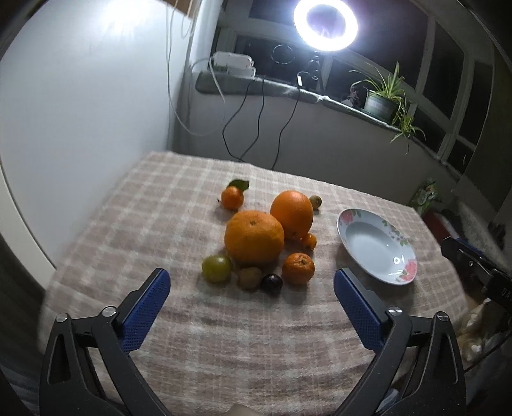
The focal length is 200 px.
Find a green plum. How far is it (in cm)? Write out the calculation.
Pixel: (216, 268)
Opposite edges: (201, 269), (232, 269)
Size in pixels = 232 - 201 = 31 px
Actual size ≈ 3.4 cm
Distance = focal length * actual size / size in pixels = 200 * 3.4 / 31 = 21.9 cm
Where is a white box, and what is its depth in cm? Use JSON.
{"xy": [232, 61], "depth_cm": 51.7}
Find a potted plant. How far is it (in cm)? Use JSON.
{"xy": [382, 99], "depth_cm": 57.9}
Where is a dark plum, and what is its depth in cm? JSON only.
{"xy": [271, 284], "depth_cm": 21.1}
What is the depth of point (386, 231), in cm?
32.7
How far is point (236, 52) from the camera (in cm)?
102.9
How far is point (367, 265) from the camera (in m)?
0.272
